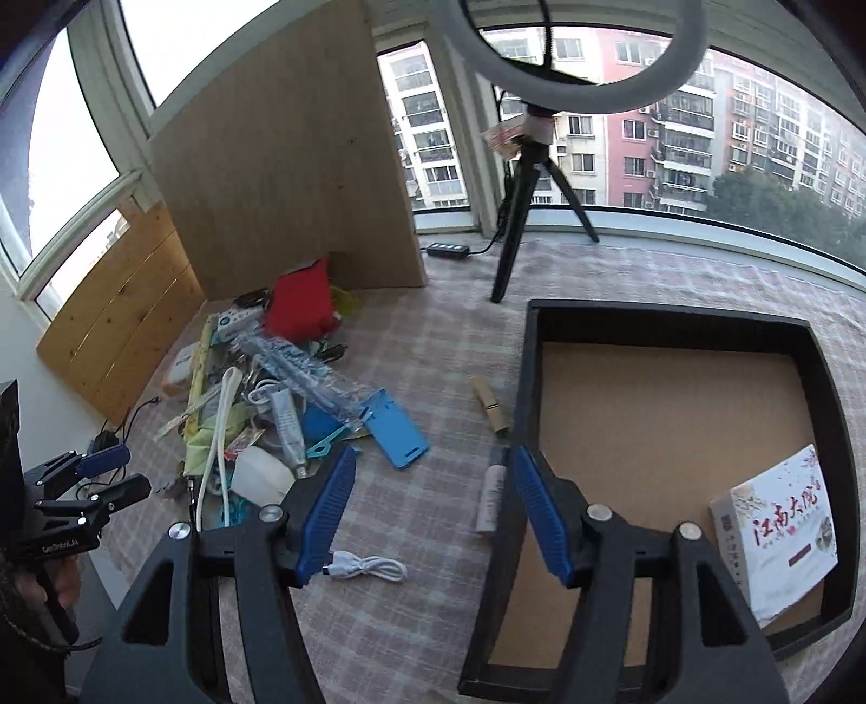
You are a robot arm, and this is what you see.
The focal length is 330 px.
Operator: In the picture, would the blue phone case seen at (398, 430) be moved right or left to get to the tripod seen at (533, 162)?
[A] right
[B] left
Robot: [A]
Operator: Is the blue phone case seen at (398, 430) skinnier than 2 cm?
[A] Yes
[B] No
Robot: [B]
Operator: In image coordinates, must the tripod seen at (533, 162) move up or down to reach the small tube seen at (491, 496)?
[A] down
[B] up
Robot: [A]
Operator: In camera-relative terms, what left/right, up/down and forward/back movement carries the small tube seen at (491, 496) to the position of the blue phone case seen at (398, 430)?
[A] left by 8 cm, then up by 4 cm, then forward by 7 cm
[B] right by 8 cm, then up by 4 cm, then forward by 7 cm
[C] right by 8 cm, then down by 4 cm, then forward by 7 cm
[D] left by 8 cm, then down by 4 cm, then forward by 7 cm
Robot: [A]
